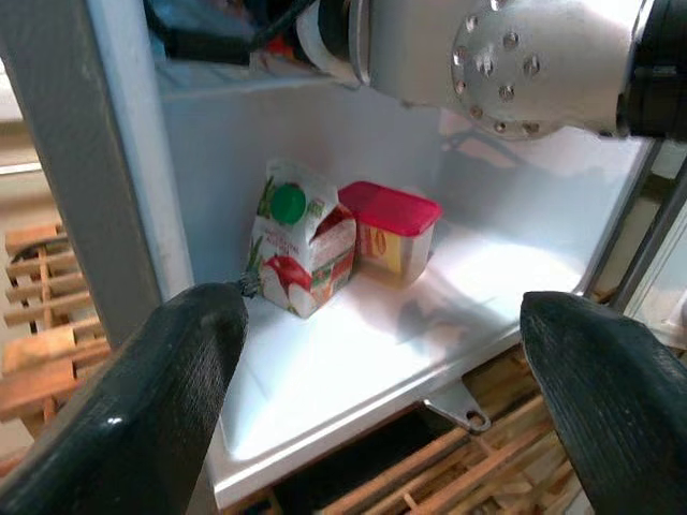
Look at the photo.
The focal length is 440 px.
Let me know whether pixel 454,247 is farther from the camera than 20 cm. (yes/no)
Yes
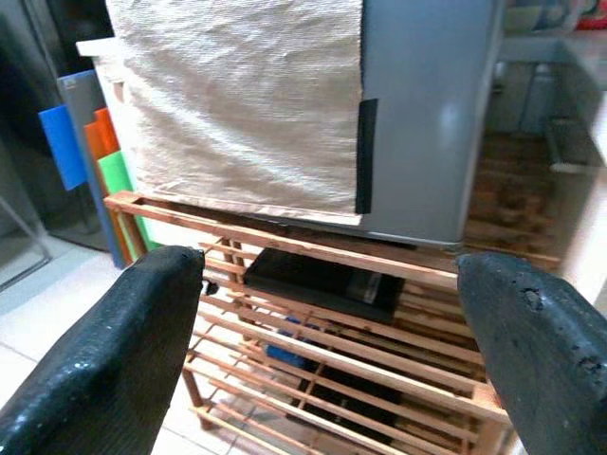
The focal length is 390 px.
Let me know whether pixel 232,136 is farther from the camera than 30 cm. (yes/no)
Yes
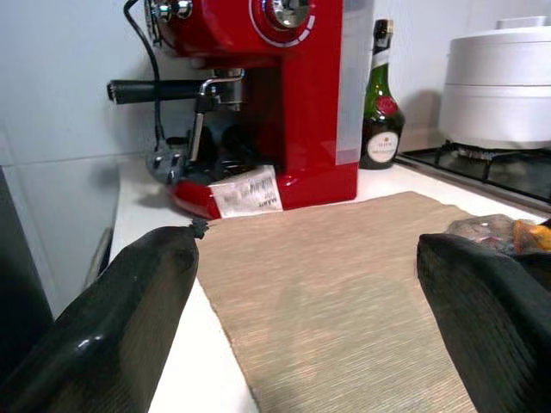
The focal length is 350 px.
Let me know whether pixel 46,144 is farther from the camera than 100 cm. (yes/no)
No
